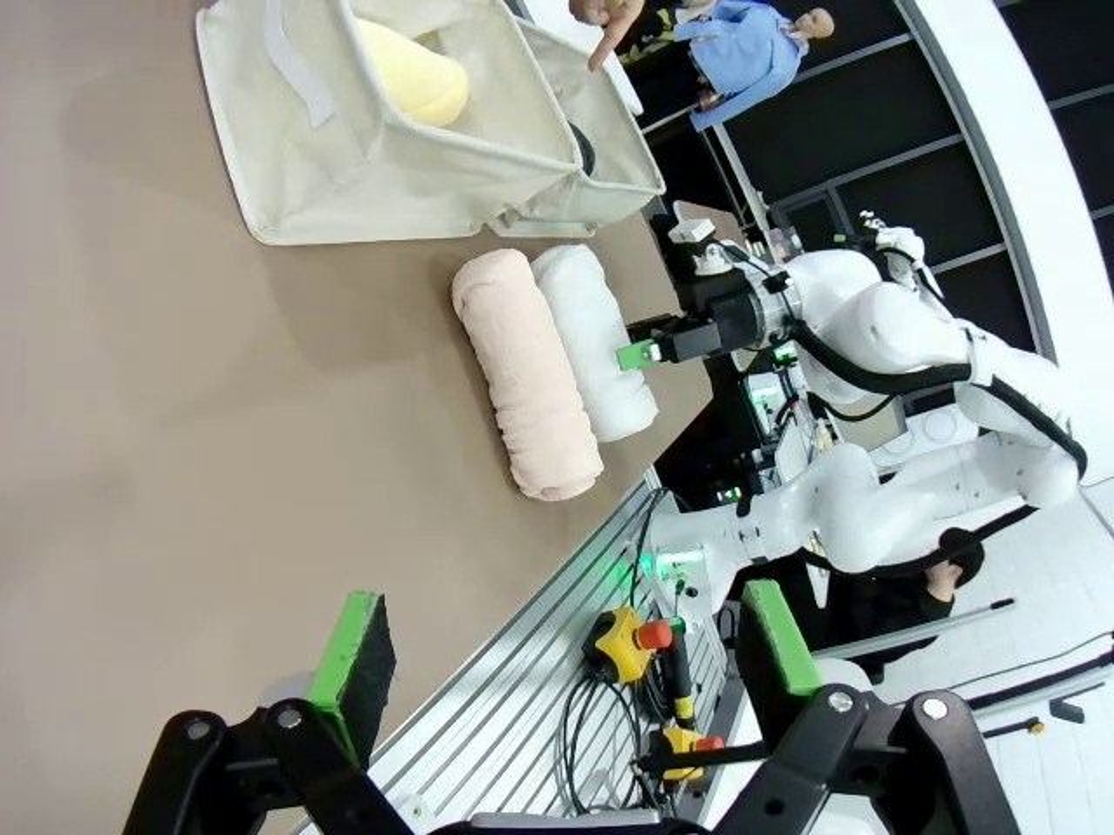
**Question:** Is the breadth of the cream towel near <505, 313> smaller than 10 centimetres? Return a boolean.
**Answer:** true

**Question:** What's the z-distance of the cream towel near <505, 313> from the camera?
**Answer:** 50.7 centimetres

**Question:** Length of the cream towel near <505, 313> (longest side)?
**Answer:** 21.3 centimetres

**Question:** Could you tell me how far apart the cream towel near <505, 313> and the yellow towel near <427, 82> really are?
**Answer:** 21.6 centimetres

